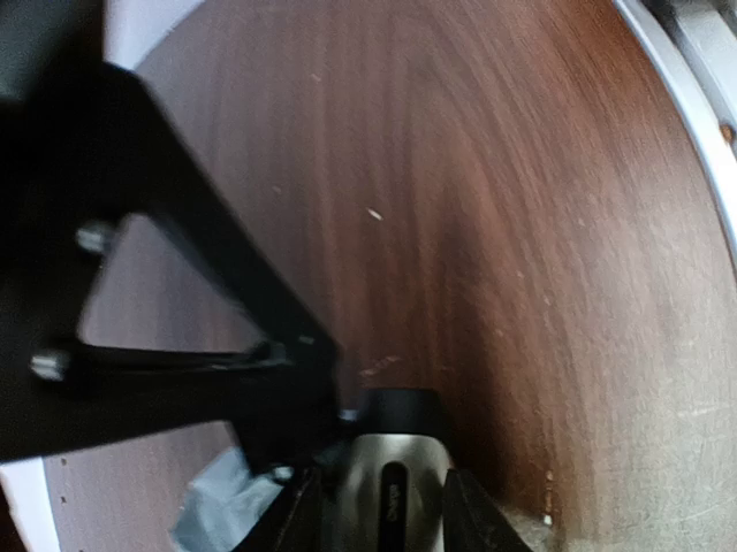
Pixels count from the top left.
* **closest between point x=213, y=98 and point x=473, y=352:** point x=473, y=352
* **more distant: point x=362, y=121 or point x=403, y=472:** point x=362, y=121
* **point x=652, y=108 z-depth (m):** 0.100
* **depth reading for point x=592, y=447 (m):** 0.099
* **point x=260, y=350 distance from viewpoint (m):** 0.084
